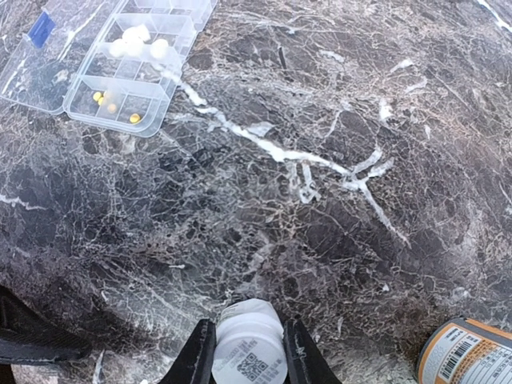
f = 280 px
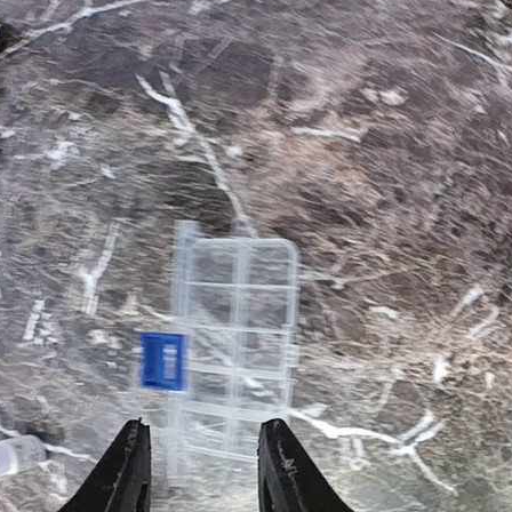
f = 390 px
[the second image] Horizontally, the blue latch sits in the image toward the left.
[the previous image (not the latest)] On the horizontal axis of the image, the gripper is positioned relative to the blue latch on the right.
